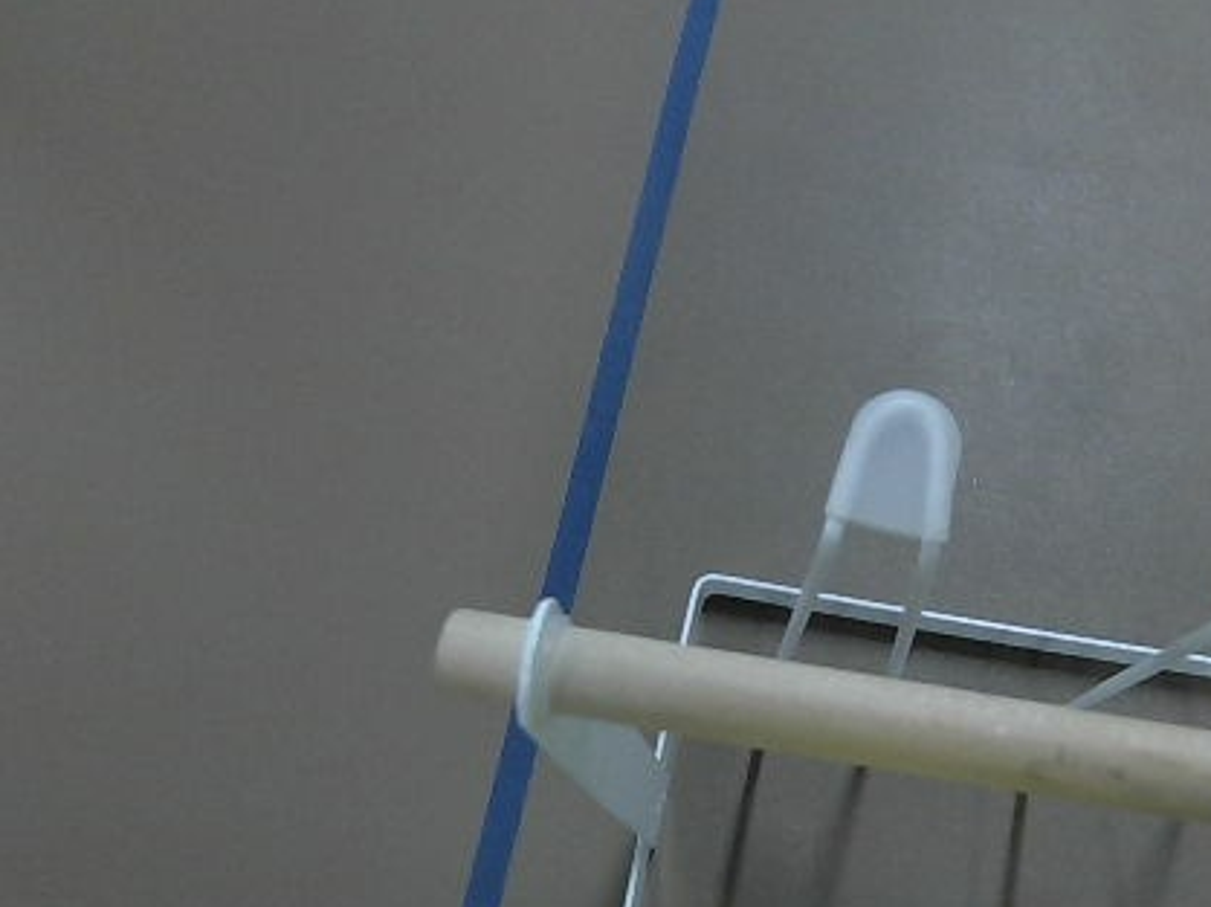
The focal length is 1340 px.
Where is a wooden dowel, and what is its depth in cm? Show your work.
Location: (719, 696)
Endpoints: (1124, 807), (1139, 718)
Size in pixels = sqrt((1139 - 1124)**2 + (807 - 718)**2) = 90 px
Physical size ~ 1.3 cm
Depth = focal length * physical size / size in pixels = 1340 * 1.3 / 90 = 19.4 cm
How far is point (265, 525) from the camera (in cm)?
39.2
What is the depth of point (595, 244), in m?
0.417
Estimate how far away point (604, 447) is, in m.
0.397
